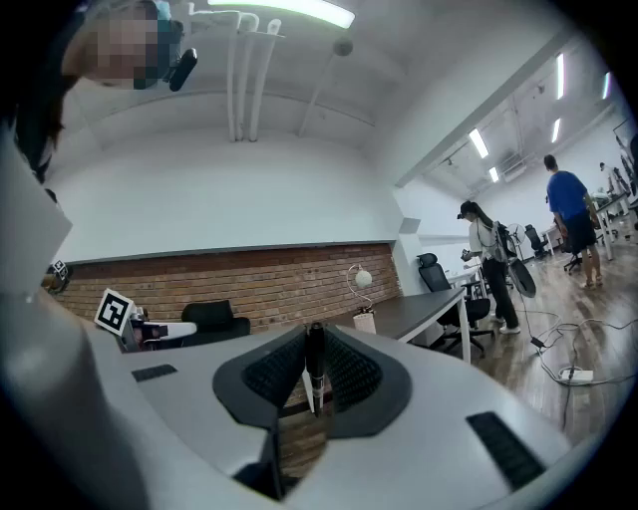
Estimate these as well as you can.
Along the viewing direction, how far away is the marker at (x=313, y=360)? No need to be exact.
10 centimeters

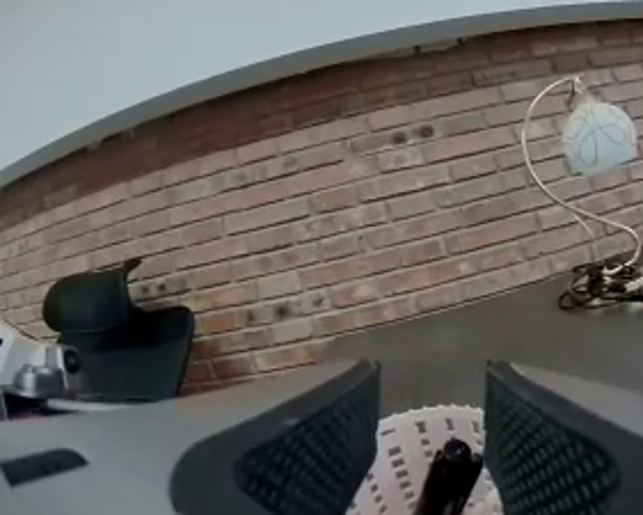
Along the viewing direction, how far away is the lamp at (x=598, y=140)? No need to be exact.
41 centimeters

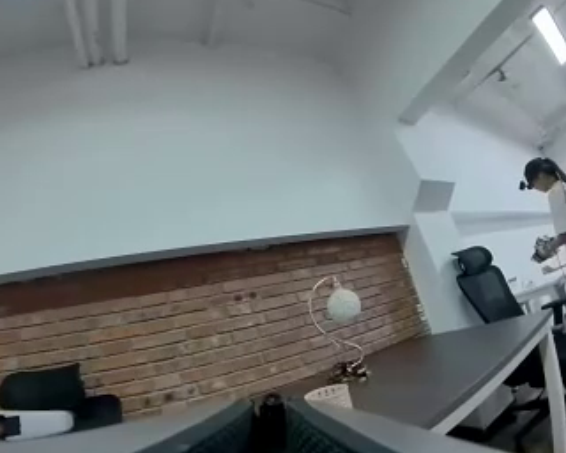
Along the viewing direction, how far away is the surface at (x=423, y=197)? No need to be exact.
164 centimeters

